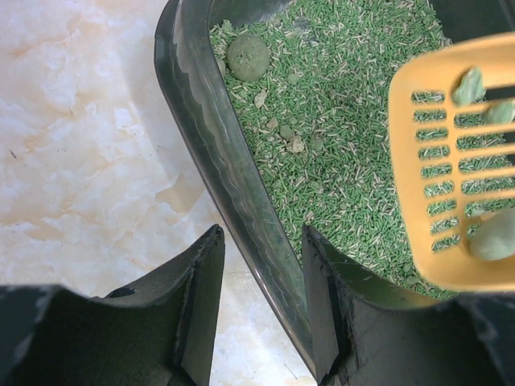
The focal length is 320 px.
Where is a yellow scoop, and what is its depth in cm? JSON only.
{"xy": [430, 78], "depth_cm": 13.5}
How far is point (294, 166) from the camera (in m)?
0.241
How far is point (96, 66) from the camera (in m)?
0.254
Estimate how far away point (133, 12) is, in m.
0.256
